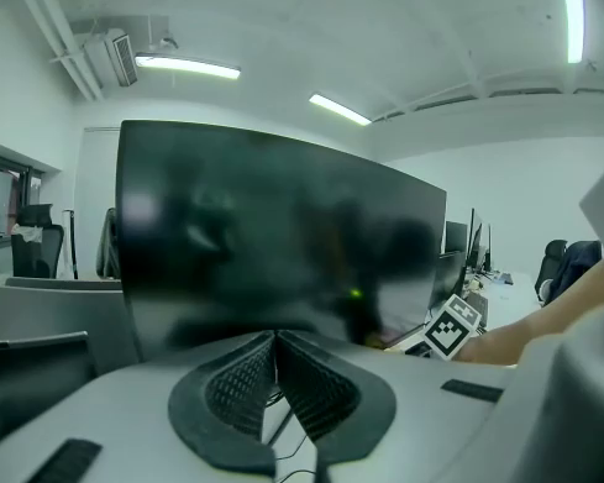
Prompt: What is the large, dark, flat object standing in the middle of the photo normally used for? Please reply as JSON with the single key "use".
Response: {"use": "displaying images from a computer"}

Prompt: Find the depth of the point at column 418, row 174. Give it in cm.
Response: approx. 324.8 cm

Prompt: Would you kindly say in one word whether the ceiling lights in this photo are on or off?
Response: On

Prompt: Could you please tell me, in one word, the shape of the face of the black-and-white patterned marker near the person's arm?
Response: Square

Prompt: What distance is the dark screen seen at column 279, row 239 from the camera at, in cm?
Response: approx. 20.9 cm

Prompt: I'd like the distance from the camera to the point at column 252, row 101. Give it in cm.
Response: approx. 245.2 cm

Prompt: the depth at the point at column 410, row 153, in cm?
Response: approx. 333.6 cm

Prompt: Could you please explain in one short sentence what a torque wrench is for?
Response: A torque wrench tightens bolts or nuts to a chosen torque.

